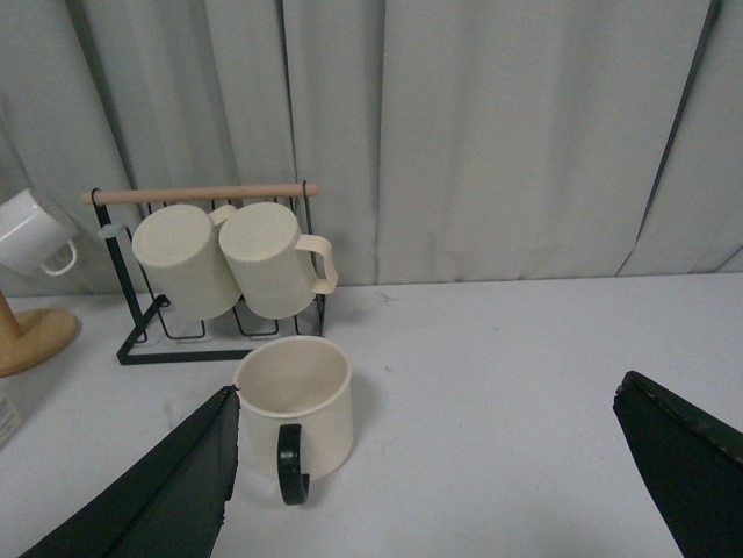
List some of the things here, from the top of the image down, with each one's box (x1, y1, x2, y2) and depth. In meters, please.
1. black metal drying rack: [82, 181, 326, 365]; 0.463 m
2. white mug: [0, 189, 77, 276]; 0.482 m
3. white mug: [219, 202, 338, 319]; 0.421 m
4. white mug: [132, 203, 240, 320]; 0.422 m
5. wooden mug stand: [0, 292, 77, 378]; 0.545 m
6. white mug: [235, 336, 353, 505]; 0.443 m

